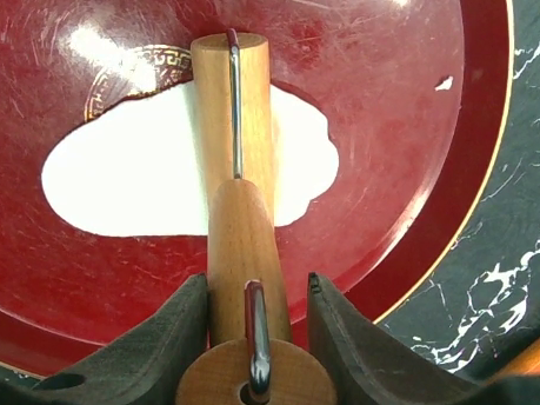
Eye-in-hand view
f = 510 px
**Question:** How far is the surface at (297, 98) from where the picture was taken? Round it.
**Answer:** 0.24 m

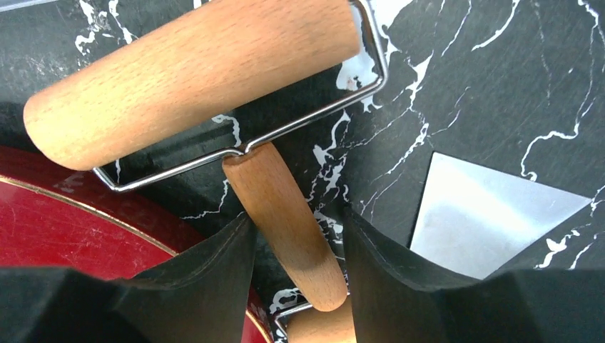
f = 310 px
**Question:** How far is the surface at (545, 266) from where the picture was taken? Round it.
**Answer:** 0.17 m

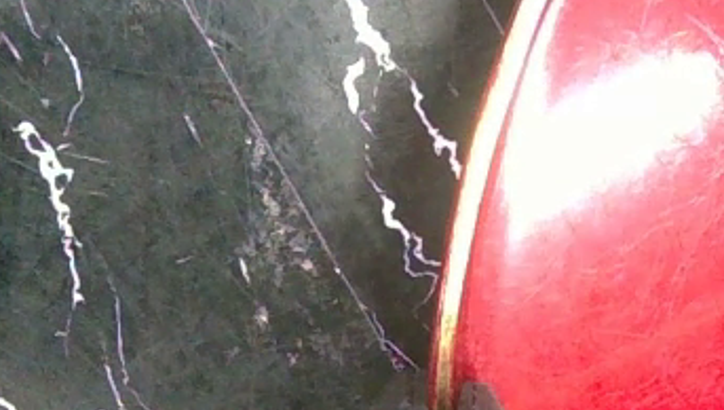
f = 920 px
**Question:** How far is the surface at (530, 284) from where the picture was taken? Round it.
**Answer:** 0.14 m

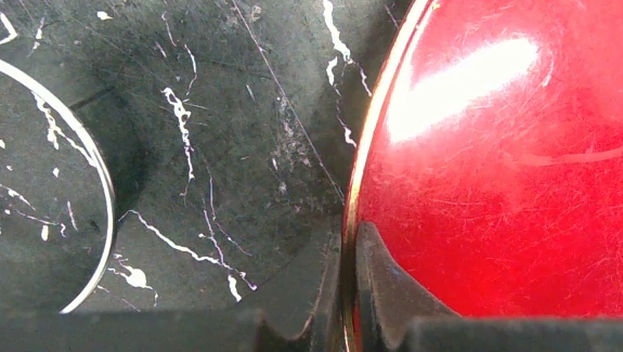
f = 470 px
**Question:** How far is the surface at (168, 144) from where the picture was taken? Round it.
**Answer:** 0.14 m

